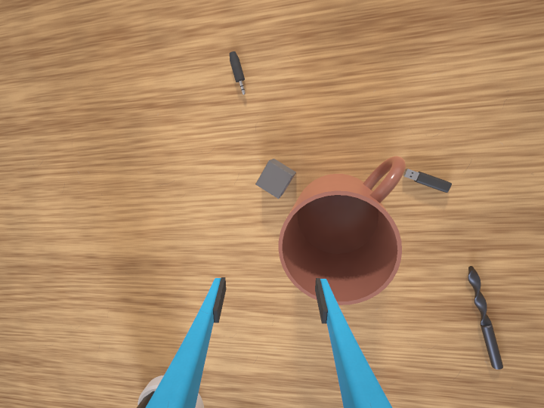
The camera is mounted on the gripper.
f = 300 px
Operator: Q: how far are the fingertips from the plug near [237, 69]? Reply in plain English.
Robot: The fingertips are 0.226 m from the plug near [237, 69].
Operator: The drill bit is on the left or the right of the end effector? Reply in plain English.
Robot: Right, I think.
Operator: Which is in closer range of the fingertips, the mug or the cube? Reply in plain English.
Robot: the cube
Operator: Along the hand's own axes, what displacement gets it to the plug near [428, 180]? Reply in plain English.
Robot: Travel 0.149 m to the right, 0.015 m up and 0.139 m forward.
Operator: how far in front of the tool tip is the drill bit, along the approach
Reply in plain English.
Robot: Estimated 0.104 m.
Operator: I want to know the distance between the gripper fingertips and pixel [301, 61]. Reply in plain English.
Robot: 0.228 m from the fingertips.
